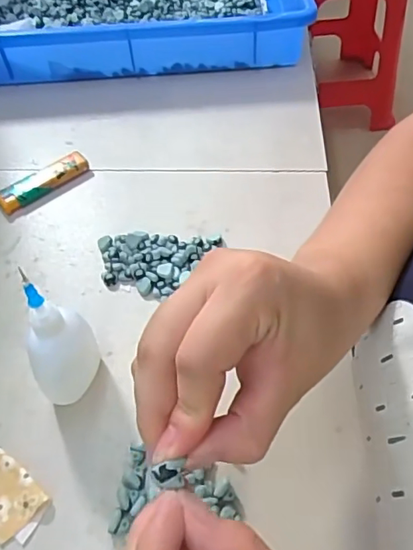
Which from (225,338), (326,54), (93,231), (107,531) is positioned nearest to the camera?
(225,338)

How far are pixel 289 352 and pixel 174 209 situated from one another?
0.23 m

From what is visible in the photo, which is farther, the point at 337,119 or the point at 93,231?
the point at 337,119

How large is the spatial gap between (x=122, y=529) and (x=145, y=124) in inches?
13.44

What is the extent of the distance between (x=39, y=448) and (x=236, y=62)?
1.313ft

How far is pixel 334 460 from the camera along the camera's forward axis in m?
0.31

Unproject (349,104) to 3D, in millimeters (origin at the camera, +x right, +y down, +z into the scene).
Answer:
(444, -533, 1573)

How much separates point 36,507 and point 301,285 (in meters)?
0.20

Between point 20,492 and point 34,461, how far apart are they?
1.7cm

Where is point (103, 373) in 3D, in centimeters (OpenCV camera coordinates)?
(-6.6, 6.3, 34.4)

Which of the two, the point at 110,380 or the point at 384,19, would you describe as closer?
the point at 110,380

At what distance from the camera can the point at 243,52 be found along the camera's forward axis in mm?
503

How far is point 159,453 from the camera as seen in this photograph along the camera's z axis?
0.641 ft

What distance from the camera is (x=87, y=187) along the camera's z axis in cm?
43.7

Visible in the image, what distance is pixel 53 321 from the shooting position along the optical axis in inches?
10.96

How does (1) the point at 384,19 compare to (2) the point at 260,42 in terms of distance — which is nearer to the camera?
(2) the point at 260,42

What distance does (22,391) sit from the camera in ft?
1.10

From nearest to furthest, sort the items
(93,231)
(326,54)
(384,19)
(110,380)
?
(110,380)
(93,231)
(384,19)
(326,54)

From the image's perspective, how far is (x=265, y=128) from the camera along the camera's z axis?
467 mm

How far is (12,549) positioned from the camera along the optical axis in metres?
0.29

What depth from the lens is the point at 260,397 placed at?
0.681 feet

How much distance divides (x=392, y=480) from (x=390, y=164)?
0.599 ft

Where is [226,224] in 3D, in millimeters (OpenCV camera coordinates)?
(16, -40, 410)
